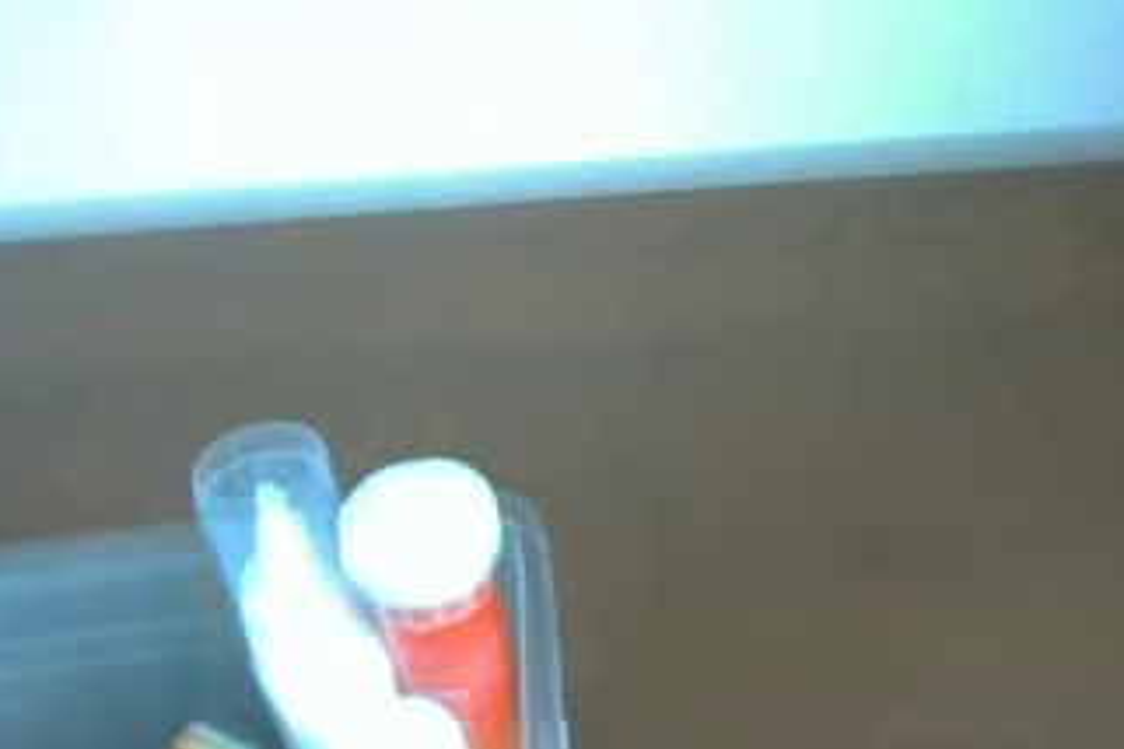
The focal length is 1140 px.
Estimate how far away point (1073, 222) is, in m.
0.59
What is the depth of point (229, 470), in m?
0.26
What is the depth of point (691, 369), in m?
0.51
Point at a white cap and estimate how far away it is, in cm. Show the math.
Position in the image: (418, 526)
Edges: (341, 533), (502, 533)
Size in pixels = 502 - 341 = 161 px
Real size ~ 3.4 cm
Distance = focal length * real size / size in pixels = 1140 * 3.4 / 161 = 24.1 cm
